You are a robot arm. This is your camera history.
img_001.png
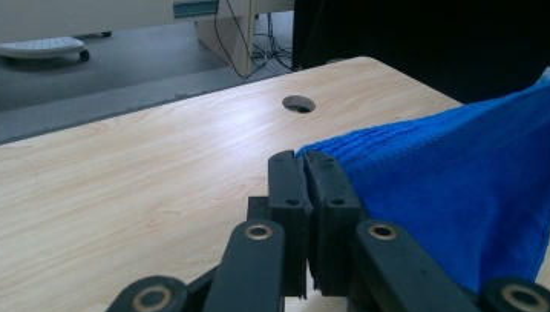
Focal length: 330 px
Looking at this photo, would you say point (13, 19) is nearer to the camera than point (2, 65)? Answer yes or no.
Yes
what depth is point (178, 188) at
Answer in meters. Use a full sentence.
Point (178, 188) lies at roughly 0.338 m from the camera.
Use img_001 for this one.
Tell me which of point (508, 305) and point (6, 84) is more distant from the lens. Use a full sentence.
Between point (508, 305) and point (6, 84), the one lying at greater depth is point (6, 84).
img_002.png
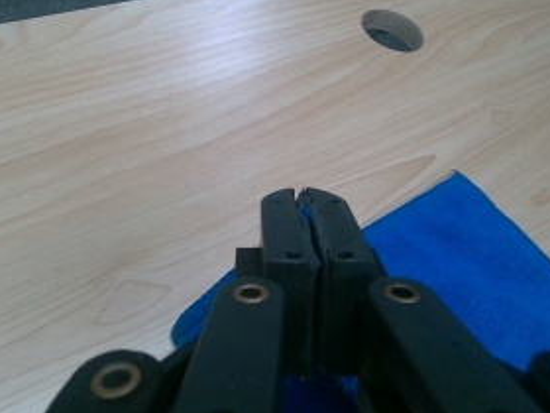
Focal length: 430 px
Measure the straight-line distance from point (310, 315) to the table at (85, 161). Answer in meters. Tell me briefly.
Straight-line distance, point (310, 315) to the table at (85, 161): 0.157 m.
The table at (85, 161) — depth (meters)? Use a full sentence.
From the lens, the table at (85, 161) is about 0.199 m away.
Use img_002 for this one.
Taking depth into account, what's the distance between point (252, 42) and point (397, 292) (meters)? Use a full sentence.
Measured in 3D, the distance from point (252, 42) to point (397, 292) is 0.236 m.
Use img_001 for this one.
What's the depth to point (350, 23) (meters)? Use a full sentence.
Along the camera's viewing axis, point (350, 23) is 1.588 m out.
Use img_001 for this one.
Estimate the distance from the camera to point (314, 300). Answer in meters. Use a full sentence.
Relative to the camera, point (314, 300) sits at a depth of 0.263 m.
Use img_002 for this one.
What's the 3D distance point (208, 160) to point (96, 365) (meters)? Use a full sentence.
Point (208, 160) and point (96, 365) are 0.164 m apart.
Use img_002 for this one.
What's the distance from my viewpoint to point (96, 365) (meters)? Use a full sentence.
Point (96, 365) has a depth from the camera of 0.060 m.
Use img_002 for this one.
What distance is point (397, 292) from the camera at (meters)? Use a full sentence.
Point (397, 292) lies at roughly 0.077 m from the camera.
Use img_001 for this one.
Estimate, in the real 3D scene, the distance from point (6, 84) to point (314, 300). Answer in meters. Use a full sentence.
The vector from point (6, 84) to point (314, 300) has a length of 1.807 m.
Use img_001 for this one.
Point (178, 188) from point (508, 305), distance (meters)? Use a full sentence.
The real-world distance between point (178, 188) and point (508, 305) is approximately 0.315 m.
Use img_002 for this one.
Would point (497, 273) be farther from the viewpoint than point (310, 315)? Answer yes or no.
Yes
